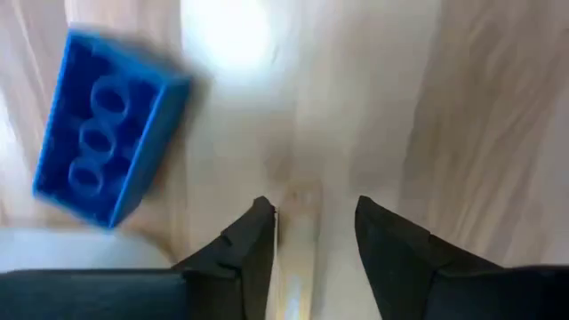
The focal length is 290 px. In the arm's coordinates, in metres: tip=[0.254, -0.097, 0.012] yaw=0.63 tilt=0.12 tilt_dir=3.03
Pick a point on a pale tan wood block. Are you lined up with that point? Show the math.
Pale tan wood block: pixel (296, 253)
Going straight down, the gripper lands at: (313, 200)
Error right in the picture: about -0.007 m
Error up in the picture: about -0.027 m
Picture right, in the arm's axes = (cos(yaw), sin(yaw)) = (cos(0.63), sin(0.63)) = (0.808, 0.589)
Picture up, in the arm's axes = (-sin(yaw), cos(yaw)) = (-0.589, 0.808)
Move = error right * picture right + error up * picture up = -0.007 * (0.808, 0.589) + (-0.027) * (-0.589, 0.808) = (0.010, -0.026) m
New position = tip + move = (0.254, -0.097) + (0.010, -0.026) = (0.264, -0.123) m
Length of the move = sqrt(0.010^2 + (-0.026)^2) = 0.028 m
Lined up (within 0.02 m)? 0.028 >= 0.02, so no
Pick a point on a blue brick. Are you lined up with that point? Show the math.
Blue brick: pixel (107, 124)
Going straight down, the gripper lands at: (313, 200)
Error right in the picture: about -0.069 m
Error up in the picture: about 0.036 m
Picture right, in the arm's axes = (cos(yaw), sin(yaw)) = (cos(0.63), sin(0.63)) = (0.808, 0.589)
Picture up, in the arm's axes = (-sin(yaw), cos(yaw)) = (-0.589, 0.808)
Move = error right * picture right + error up * picture up = -0.069 * (0.808, 0.589) + 0.036 * (-0.589, 0.808) = (-0.077, -0.012) m
New position = tip + move = (0.254, -0.097) + (-0.077, -0.012) = (0.177, -0.109) m
Length of the move = sqrt((-0.077)^2 + (-0.012)^2) = 0.078 m
Lined up (within 0.02 m)? 0.078 >= 0.02, so no
